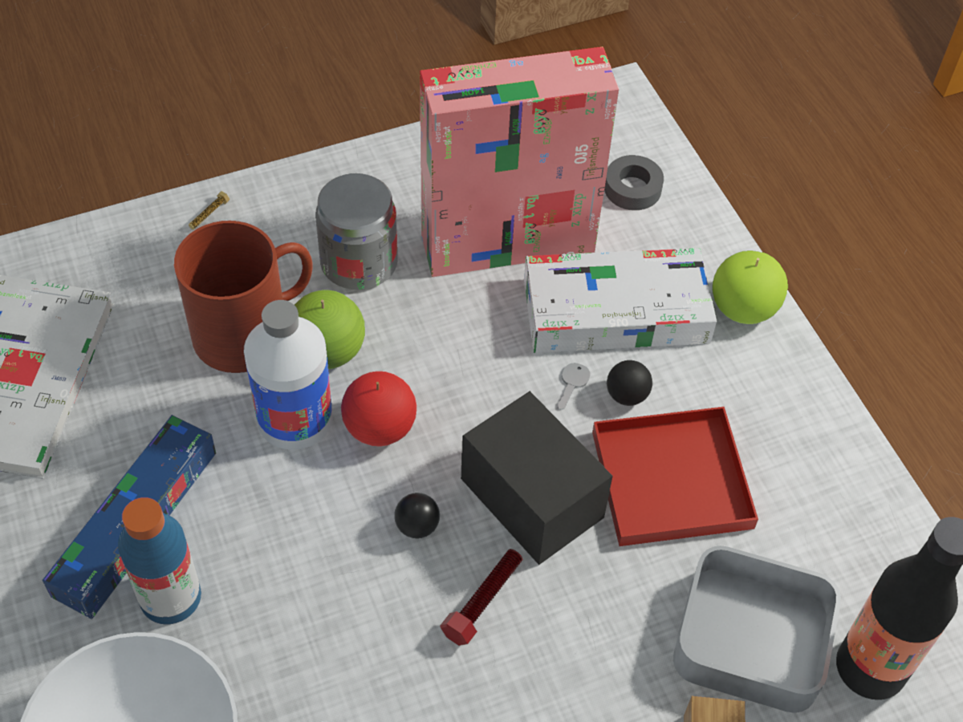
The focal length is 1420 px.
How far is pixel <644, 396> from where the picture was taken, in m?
about 1.3 metres
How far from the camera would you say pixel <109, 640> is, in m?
about 1.1 metres
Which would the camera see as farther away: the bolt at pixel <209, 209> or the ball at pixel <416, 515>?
the bolt
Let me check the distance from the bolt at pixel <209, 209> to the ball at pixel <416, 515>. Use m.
about 0.4 metres
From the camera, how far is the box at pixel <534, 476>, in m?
about 1.2 metres
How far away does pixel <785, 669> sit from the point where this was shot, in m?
about 1.2 metres
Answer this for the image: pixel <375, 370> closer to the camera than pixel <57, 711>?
no
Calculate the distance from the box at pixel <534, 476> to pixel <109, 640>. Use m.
about 0.4 metres
